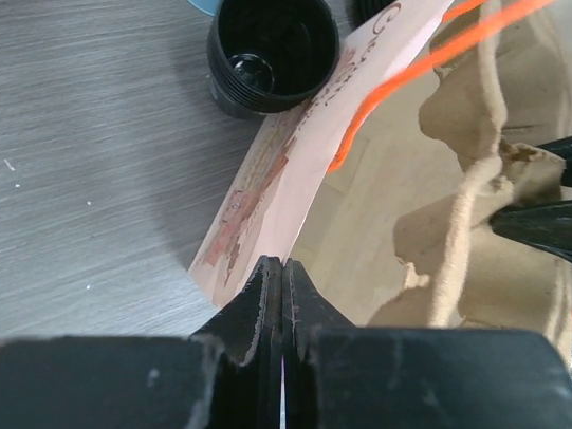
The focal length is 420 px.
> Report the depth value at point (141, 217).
~375 mm.
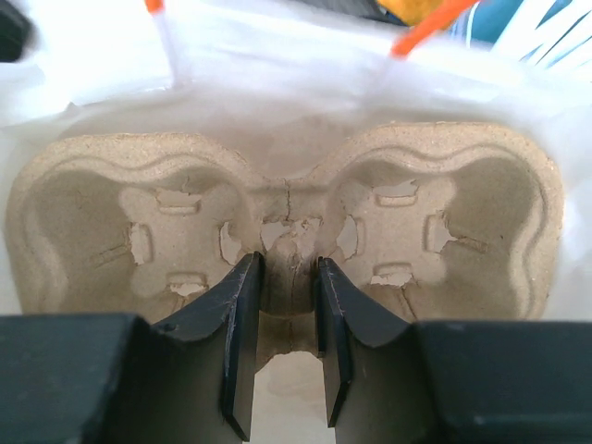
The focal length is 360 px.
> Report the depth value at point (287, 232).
~129 mm.
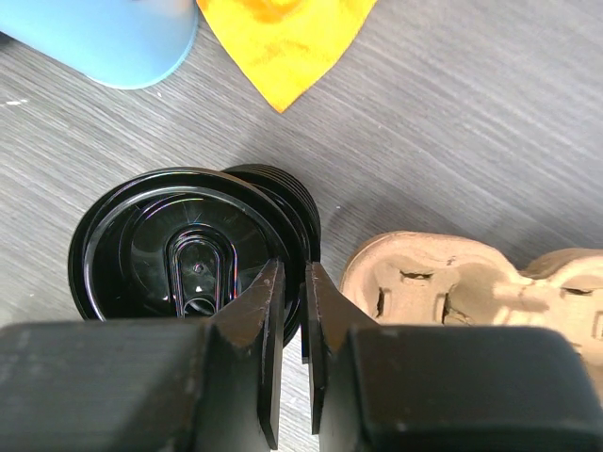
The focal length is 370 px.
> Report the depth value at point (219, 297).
~153 mm.
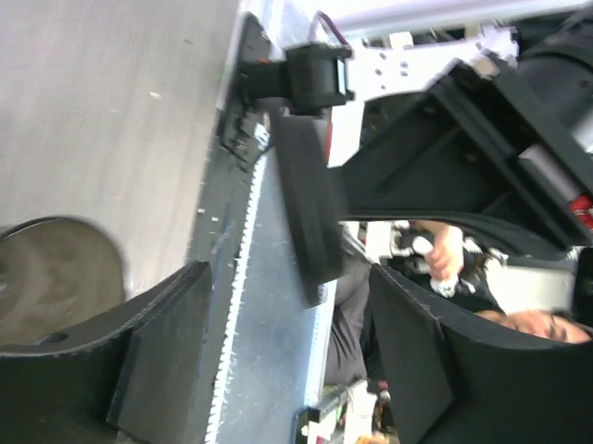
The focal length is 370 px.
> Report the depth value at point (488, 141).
~159 mm.
